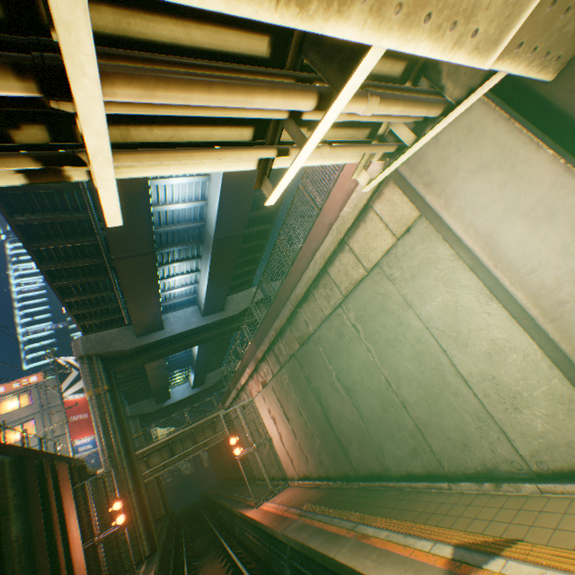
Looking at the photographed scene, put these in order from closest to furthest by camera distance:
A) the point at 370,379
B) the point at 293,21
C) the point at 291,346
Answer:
the point at 293,21, the point at 370,379, the point at 291,346

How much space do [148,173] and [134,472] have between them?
77.9 feet

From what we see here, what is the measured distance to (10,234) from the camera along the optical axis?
65375 mm

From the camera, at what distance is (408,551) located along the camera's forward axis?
5.18 m

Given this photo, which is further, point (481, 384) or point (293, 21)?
point (481, 384)

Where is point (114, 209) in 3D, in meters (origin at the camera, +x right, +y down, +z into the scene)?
(-1.62, -0.73, 2.70)

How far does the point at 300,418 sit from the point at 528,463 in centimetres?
869

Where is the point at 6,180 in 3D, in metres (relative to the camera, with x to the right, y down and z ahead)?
(-2.42, -0.93, 2.48)

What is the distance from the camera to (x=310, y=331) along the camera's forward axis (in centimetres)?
979

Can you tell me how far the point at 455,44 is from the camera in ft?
6.93

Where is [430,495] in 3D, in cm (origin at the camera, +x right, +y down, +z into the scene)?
(326, 473, 654)

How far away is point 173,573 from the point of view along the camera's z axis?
17.1 metres

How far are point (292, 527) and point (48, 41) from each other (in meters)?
12.1

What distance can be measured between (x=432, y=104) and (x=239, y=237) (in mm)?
16201

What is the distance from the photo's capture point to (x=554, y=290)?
132 inches

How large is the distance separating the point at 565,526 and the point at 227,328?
25.6 meters

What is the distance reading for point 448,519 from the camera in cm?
538

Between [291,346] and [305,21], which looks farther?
[291,346]

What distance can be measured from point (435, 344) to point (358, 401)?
364 centimetres

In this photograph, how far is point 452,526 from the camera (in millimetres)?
5156

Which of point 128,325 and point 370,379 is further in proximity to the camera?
point 128,325

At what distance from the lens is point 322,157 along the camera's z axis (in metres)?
4.11

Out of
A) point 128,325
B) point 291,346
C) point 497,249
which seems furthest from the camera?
point 128,325
